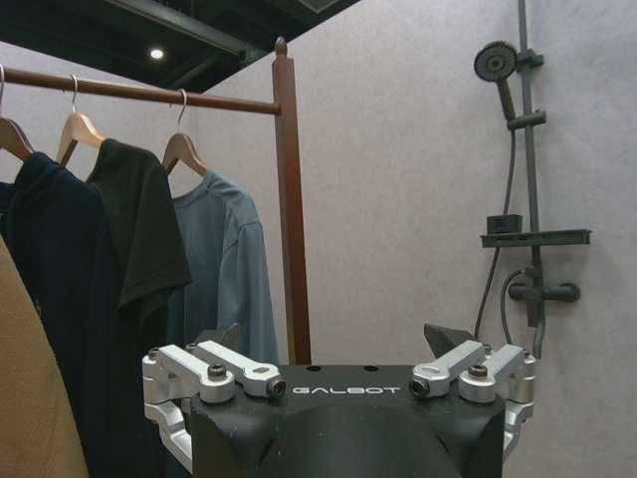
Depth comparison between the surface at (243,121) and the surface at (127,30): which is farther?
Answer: Between the surface at (127,30) and the surface at (243,121), the one that lies farther from the camera is the surface at (127,30).
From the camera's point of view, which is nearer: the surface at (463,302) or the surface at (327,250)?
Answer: Between the surface at (327,250) and the surface at (463,302), the nearer to the camera turns out to be the surface at (463,302).
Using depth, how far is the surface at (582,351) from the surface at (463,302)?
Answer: distance from the surface at (582,351) to the surface at (463,302) is roughly 0.37 m
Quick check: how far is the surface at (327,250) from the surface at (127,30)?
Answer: Going straight from the surface at (327,250) to the surface at (127,30) covers 4.56 m.
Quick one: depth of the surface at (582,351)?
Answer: The distance from the camera to the surface at (582,351) comes out to 1.13 m.
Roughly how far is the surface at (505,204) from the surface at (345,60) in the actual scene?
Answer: Measured in 3D, the distance from the surface at (505,204) to the surface at (345,60) is 0.97 m.
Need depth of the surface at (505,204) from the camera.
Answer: The surface at (505,204) sits 1.26 m from the camera.
